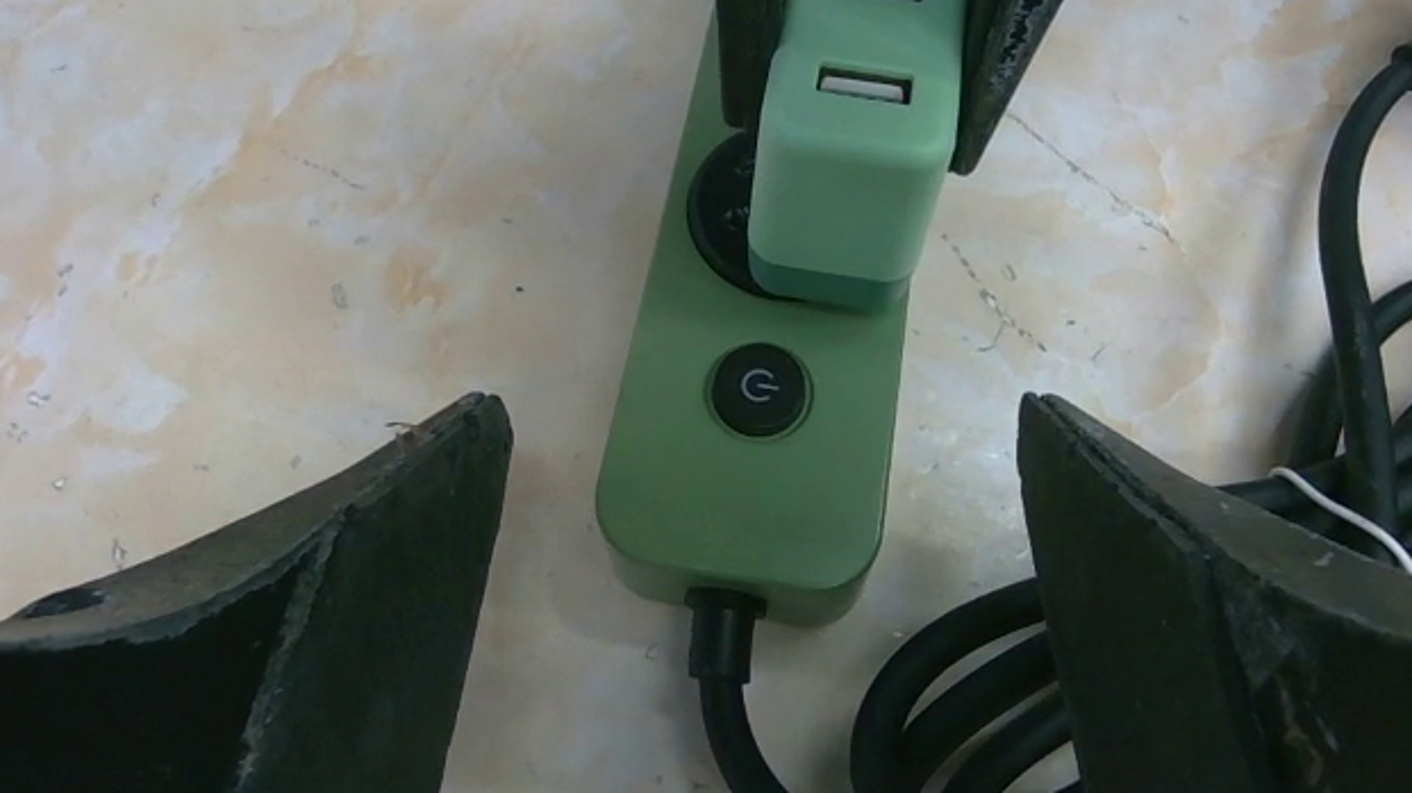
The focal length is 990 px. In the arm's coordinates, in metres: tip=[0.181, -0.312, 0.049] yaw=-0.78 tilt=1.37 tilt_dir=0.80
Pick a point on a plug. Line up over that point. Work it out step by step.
Plug: pixel (844, 135)
Going straight down, the gripper lands at: (761, 435)
Error right in the image ≈ 0.011 m
Error up in the image ≈ 0.023 m
Image right, in the arm's axes = (cos(yaw), sin(yaw)) = (cos(-0.78), sin(-0.78)) = (0.711, -0.703)
Image up, in the arm's axes = (-sin(yaw), cos(yaw)) = (0.703, 0.711)
Move = error right × image right + error up × image up = 0.011 × (0.711, -0.703) + 0.023 × (0.703, 0.711) = (0.024, 0.009) m
Goal = tip + move = (0.181, -0.312) + (0.024, 0.009) = (0.205, -0.303) m
Distance to move = √(0.024² + 0.009²) = 0.026 m
Lined up to begin with (within 0.02 m)? 0.026 ≥ 0.02, so no
